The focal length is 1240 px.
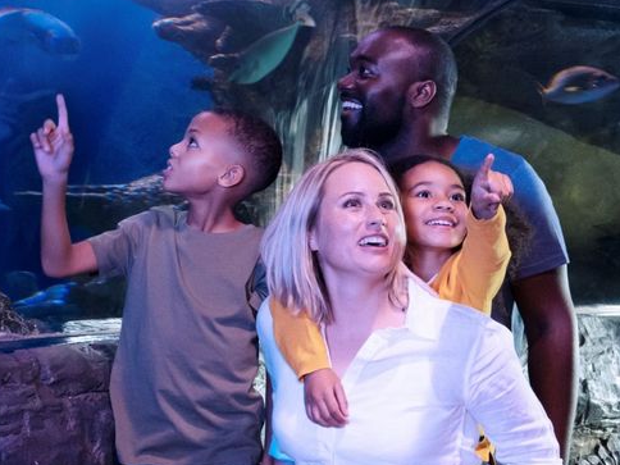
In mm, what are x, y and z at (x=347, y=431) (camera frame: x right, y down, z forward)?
(96, 478, 3061)

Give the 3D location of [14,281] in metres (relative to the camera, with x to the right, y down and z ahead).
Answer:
(-0.97, 0.15, 4.31)

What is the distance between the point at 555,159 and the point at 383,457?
97.4 inches

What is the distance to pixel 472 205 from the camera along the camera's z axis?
358cm

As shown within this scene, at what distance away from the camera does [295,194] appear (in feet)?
10.7

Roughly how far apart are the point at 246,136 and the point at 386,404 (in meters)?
1.16

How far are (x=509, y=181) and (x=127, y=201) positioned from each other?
4.67 ft

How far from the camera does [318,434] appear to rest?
3091 mm

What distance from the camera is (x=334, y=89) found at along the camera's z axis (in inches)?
172

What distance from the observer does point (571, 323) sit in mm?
3827

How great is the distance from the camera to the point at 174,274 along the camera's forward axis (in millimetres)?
3844

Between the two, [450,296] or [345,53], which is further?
[345,53]

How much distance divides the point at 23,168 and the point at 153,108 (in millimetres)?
492

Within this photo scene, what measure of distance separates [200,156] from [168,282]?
15.4 inches

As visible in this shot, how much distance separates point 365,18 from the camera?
432 centimetres

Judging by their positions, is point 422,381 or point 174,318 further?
point 174,318

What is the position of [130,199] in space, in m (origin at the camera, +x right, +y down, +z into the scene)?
(-0.62, -0.12, 4.39)

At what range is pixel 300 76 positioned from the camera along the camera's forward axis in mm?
4336

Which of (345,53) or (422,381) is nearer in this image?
(422,381)

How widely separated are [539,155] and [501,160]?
4.93 feet

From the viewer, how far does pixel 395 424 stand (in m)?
3.03
